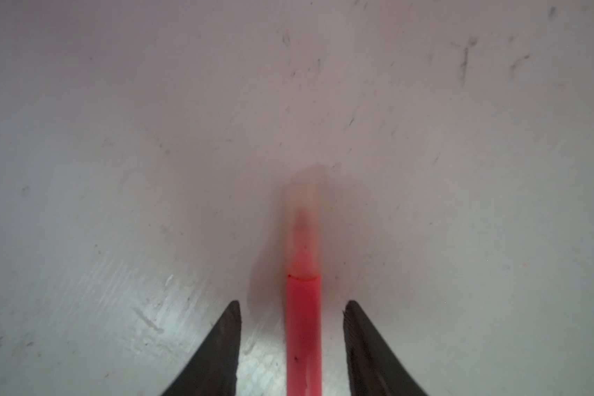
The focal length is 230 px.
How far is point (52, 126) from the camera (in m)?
0.100
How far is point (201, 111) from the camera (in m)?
0.104
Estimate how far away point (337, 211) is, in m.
0.108
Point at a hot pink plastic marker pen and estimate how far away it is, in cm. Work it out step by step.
Pixel: (307, 345)
Edge pixels: (286, 290), (320, 289)
Span in the image = √((320 - 286)² + (290 - 289)²) = 34 px
True span ≈ 1.4 cm
Distance = focal length × true span / span in the image = 230 × 1.4 / 34 = 9.5 cm
